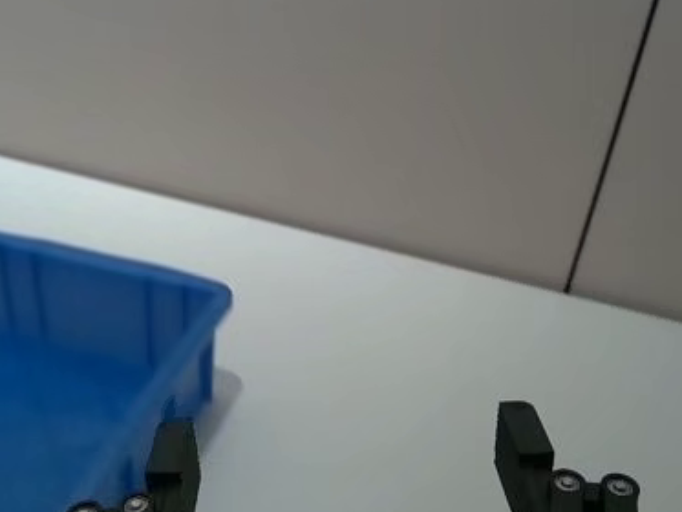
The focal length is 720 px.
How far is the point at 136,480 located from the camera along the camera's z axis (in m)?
0.33

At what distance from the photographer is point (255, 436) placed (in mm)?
409

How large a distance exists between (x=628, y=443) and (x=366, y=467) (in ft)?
0.53

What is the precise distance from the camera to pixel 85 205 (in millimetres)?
619

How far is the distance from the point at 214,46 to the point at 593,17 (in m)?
0.28

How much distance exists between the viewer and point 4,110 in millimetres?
666

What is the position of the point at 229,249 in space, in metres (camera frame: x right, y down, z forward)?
(-0.091, -0.005, 0.583)

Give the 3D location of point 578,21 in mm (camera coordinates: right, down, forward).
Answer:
(160, -159, 487)

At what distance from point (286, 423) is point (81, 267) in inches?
5.91

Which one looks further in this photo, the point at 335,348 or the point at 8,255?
the point at 335,348

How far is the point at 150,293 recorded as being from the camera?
41.5cm

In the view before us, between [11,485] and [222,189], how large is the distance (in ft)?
1.09

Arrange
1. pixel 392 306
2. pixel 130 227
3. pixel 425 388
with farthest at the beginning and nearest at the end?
1. pixel 130 227
2. pixel 392 306
3. pixel 425 388

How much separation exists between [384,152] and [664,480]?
30.4 centimetres

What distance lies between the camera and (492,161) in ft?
1.81

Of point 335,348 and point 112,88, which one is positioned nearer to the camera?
point 335,348

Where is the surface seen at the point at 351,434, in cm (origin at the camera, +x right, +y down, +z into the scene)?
(0.6, 10.3, 41.7)

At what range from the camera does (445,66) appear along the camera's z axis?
527 millimetres

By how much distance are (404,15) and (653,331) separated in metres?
0.30

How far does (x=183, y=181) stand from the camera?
643mm

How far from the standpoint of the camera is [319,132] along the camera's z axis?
58.1 cm

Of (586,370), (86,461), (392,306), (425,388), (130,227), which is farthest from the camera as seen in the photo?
(130,227)
